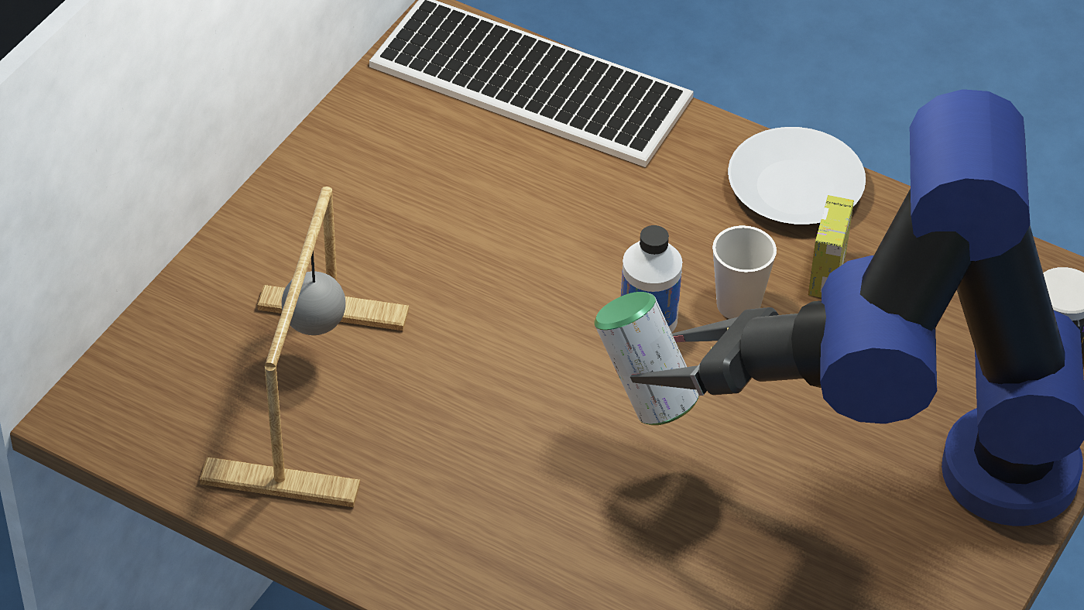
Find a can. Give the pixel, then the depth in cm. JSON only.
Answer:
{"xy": [644, 351], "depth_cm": 269.7}

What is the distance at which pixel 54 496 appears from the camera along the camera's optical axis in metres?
2.98

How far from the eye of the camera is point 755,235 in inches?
115.47

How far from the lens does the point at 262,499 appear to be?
2.78 metres

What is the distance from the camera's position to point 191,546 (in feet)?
10.99

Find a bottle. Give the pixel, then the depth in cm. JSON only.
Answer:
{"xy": [654, 271], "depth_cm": 286.7}

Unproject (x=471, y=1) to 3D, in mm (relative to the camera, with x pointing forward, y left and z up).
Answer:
(4405, 114, 489)

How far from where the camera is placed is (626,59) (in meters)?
4.32

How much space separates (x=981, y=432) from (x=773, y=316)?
0.25 metres

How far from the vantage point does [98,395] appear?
2871 mm

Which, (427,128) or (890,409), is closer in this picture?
(890,409)

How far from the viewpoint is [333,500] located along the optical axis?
2.77 m

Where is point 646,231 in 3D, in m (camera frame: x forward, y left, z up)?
(2.865, -0.109, 0.077)

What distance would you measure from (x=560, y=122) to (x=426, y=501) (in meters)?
0.56

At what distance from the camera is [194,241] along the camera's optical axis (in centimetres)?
302.3

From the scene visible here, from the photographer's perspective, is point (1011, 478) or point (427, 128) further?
point (427, 128)

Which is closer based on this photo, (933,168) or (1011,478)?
(933,168)

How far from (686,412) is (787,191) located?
17.60 inches

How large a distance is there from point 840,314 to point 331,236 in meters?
0.60
